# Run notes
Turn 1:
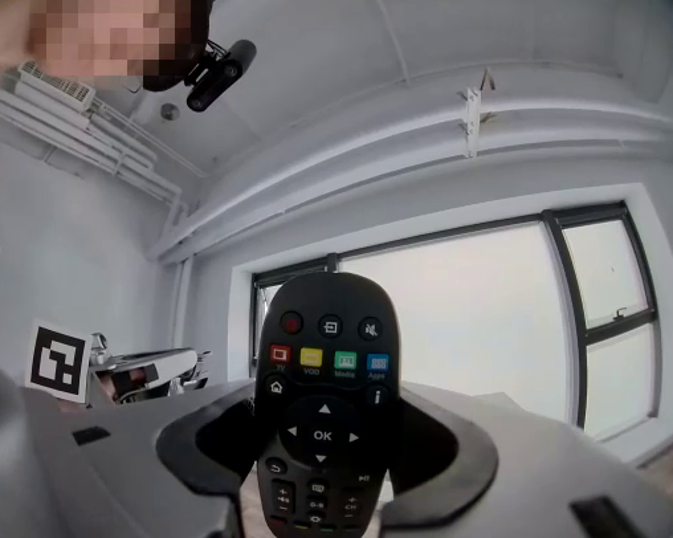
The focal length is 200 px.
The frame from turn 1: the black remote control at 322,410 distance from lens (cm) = 8
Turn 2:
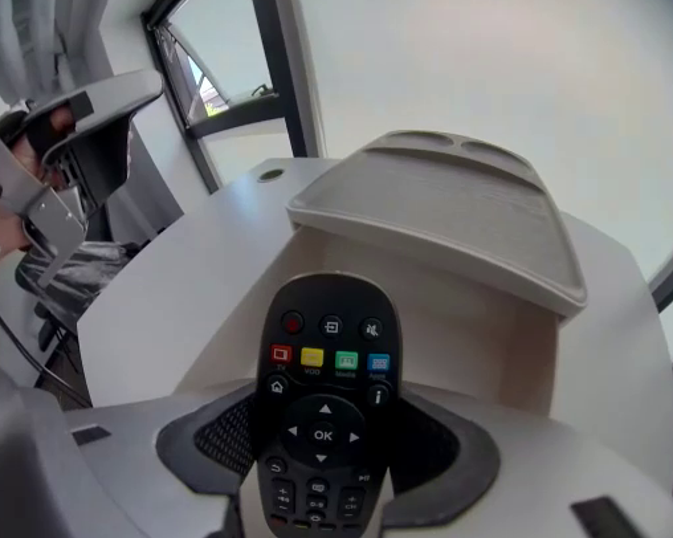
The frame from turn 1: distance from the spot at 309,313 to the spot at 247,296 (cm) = 200
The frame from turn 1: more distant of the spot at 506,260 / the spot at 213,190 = spot at 213,190
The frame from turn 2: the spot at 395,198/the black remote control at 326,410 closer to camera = black remote control at 326,410
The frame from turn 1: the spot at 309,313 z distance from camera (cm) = 9
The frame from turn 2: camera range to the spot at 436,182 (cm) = 15
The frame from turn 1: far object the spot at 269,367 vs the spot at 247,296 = spot at 247,296
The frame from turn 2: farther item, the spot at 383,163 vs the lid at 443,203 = spot at 383,163
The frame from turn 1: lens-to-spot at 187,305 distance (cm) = 188
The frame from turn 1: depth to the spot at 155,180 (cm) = 165
